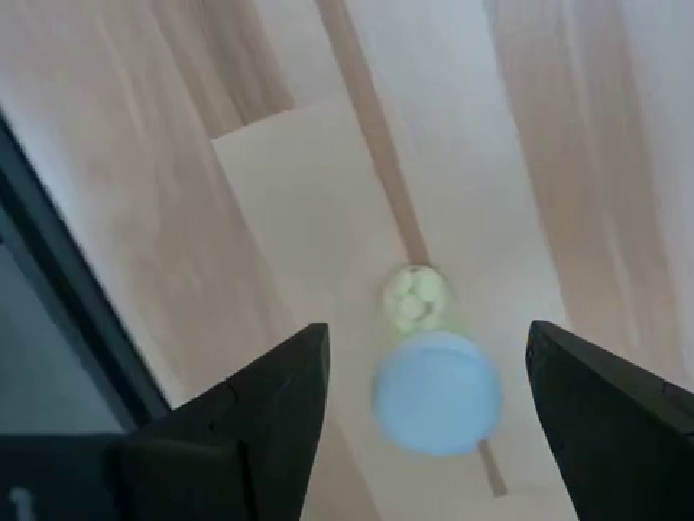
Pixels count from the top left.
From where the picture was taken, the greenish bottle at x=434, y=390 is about 0.093 m away.
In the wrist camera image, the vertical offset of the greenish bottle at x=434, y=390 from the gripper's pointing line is 0.001 m down.
